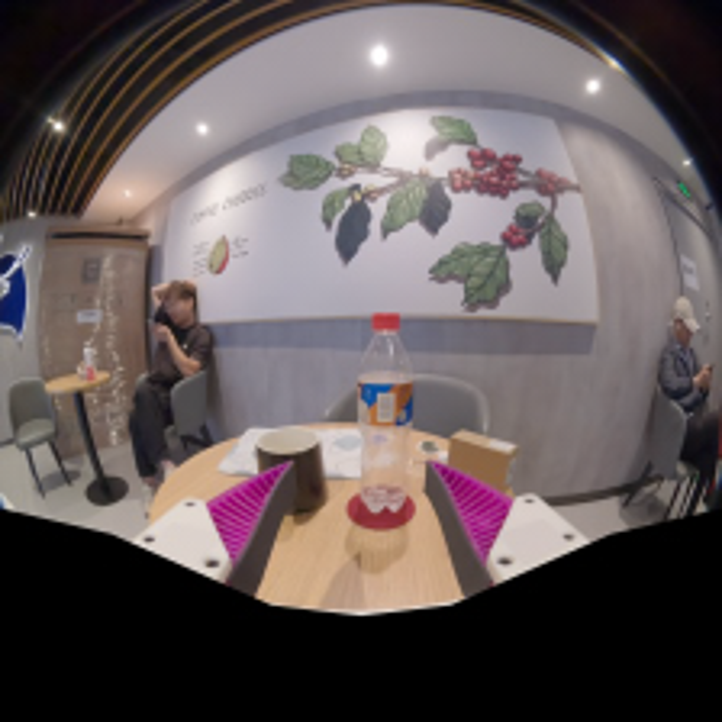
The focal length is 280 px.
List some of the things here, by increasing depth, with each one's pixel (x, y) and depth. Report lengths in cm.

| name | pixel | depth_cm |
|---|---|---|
| small round table | [320, 559] | 24.6 |
| clear plastic bottle | [385, 385] | 28.1 |
| red round coaster | [359, 514] | 32.7 |
| dark mug | [294, 443] | 34.7 |
| brown cardboard box | [485, 459] | 35.3 |
| white paper | [340, 446] | 53.6 |
| coffee plant wall poster | [472, 214] | 108.7 |
| gray chair | [443, 407] | 110.3 |
| gray chair | [188, 398] | 146.2 |

